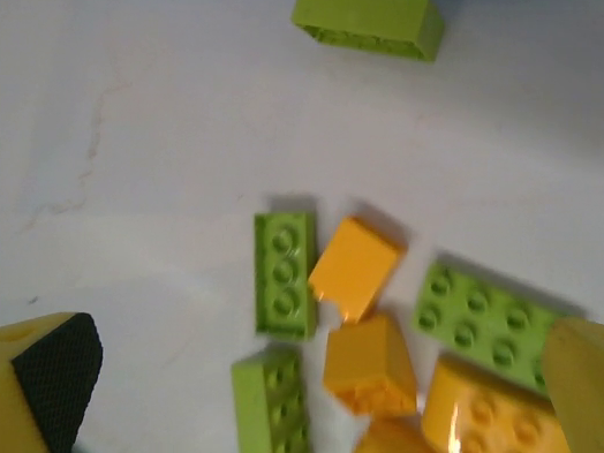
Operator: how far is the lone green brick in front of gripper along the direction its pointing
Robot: 5.5 inches
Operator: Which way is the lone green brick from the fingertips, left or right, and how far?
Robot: 0.9 inches to the right
